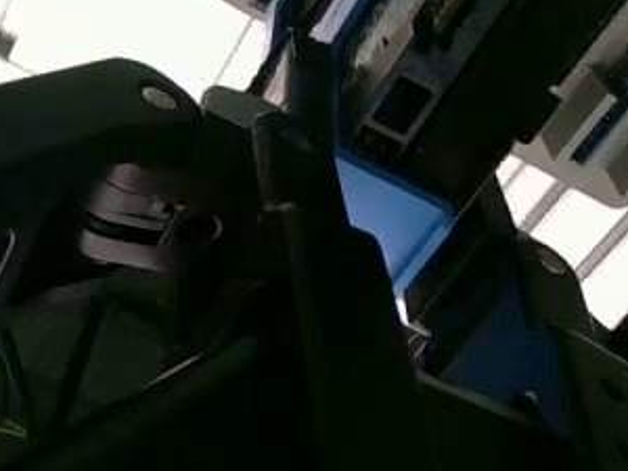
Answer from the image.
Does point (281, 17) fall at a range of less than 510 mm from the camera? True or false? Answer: True.
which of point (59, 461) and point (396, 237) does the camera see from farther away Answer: Point (396, 237).
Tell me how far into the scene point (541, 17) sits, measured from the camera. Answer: 119 mm.
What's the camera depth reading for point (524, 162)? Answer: 350 mm.
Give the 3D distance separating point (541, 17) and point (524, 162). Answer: 237 mm.
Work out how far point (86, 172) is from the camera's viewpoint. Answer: 98 mm.
